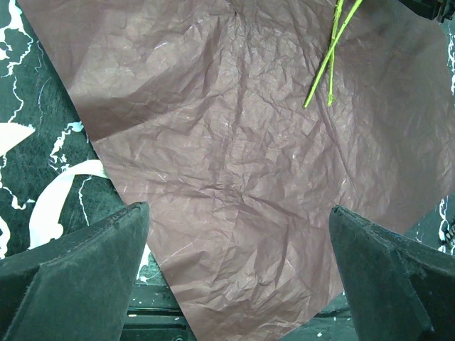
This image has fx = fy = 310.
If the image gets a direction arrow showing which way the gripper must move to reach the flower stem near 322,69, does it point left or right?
right
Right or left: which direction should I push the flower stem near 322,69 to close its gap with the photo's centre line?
left
